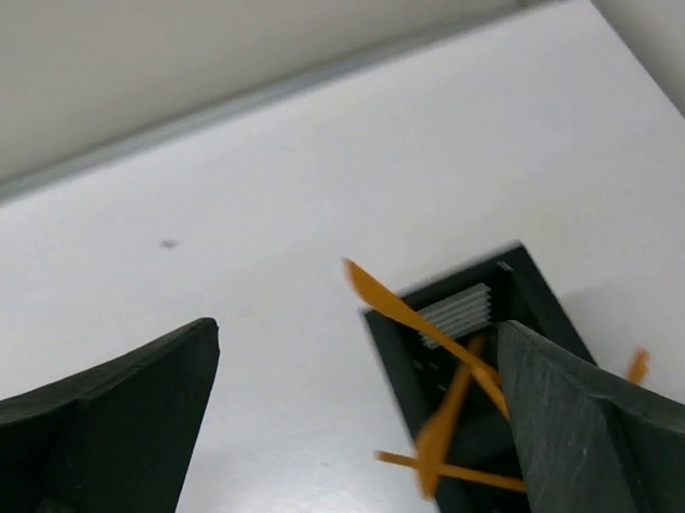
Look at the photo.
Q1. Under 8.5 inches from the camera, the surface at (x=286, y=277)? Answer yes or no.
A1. no

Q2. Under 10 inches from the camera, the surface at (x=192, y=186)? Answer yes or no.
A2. no

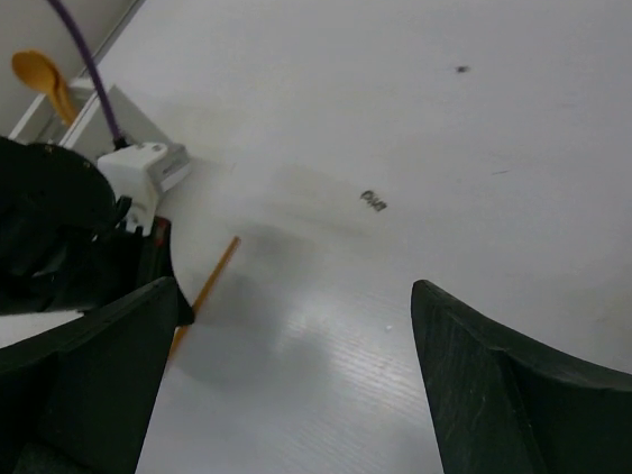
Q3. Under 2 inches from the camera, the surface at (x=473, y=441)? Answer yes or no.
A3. no

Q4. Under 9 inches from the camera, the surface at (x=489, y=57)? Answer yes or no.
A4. no

